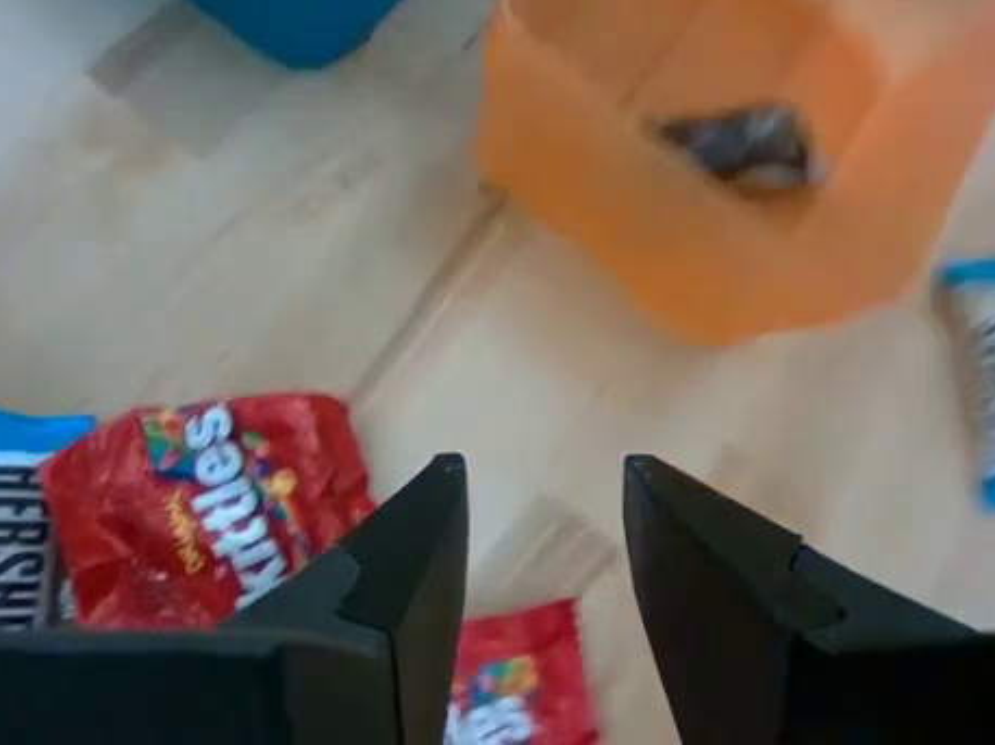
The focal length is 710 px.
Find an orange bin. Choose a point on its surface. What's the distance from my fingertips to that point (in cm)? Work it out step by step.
Where the fingertips would meet: pixel (549, 484), depth ≈ 11.0 cm
Orange bin: pixel (631, 42), depth ≈ 25.5 cm
Forward = object depth − fingertip depth = 25.5 − 11.0 = 14.5 cm
Right of the fingertips ≈ 4.3 cm
Down from the fingertips ≈ -13.5 cm
Distance = √(forward² + right² + down²) = √(14.5² + 4.3² + (-13.5)²) = 20.3 cm
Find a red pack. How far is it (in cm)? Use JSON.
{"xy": [209, 491], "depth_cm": 16.6}
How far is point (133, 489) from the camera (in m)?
0.16
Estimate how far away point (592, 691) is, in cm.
19.1
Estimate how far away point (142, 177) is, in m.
0.20
